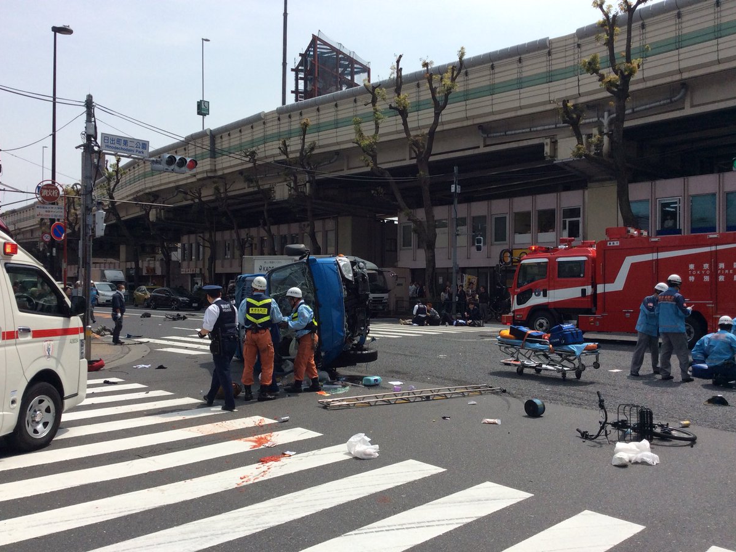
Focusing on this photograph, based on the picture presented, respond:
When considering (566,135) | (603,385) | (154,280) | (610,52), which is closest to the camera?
(603,385)

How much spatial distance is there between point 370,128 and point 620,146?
16.5 m

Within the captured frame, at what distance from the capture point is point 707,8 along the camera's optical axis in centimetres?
2451

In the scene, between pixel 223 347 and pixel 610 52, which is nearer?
pixel 223 347

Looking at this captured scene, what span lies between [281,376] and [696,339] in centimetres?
1147

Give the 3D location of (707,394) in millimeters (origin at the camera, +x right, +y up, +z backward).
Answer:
(5486, -1913, -9855)

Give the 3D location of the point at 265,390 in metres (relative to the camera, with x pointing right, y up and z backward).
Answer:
(-1.59, -1.78, -9.50)

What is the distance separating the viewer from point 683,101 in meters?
25.9

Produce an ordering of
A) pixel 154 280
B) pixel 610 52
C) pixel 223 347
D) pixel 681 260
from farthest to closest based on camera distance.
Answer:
pixel 154 280
pixel 610 52
pixel 681 260
pixel 223 347

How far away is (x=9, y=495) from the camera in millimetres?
5225

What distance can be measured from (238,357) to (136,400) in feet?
14.4

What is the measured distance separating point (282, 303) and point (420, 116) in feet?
80.8

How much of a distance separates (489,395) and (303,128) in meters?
30.6

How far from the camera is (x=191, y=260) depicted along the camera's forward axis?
65.4m

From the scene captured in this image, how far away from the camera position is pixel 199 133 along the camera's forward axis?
4865cm

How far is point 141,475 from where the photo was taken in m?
5.84

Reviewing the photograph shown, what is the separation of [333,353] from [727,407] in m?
6.18

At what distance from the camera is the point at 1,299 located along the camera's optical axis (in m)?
6.07

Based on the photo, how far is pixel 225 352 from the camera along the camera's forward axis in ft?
28.6

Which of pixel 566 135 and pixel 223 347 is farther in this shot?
pixel 566 135

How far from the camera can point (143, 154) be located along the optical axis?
1675cm

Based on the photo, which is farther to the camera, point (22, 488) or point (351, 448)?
point (351, 448)

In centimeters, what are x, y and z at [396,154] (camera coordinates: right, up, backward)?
(170, 731, -3666)
